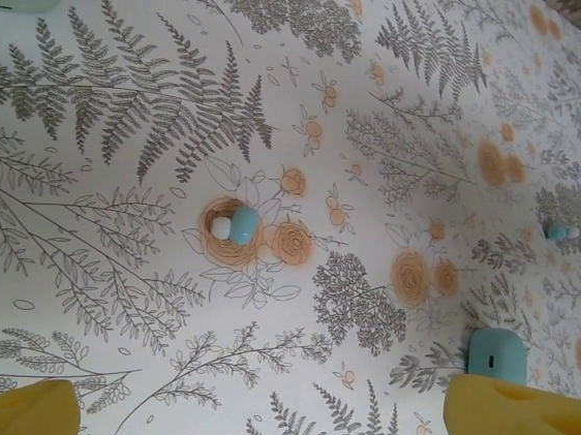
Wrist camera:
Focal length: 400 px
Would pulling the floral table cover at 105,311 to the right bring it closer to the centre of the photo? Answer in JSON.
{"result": "yes"}

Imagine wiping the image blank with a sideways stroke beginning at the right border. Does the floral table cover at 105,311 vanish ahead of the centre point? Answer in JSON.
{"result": "no"}

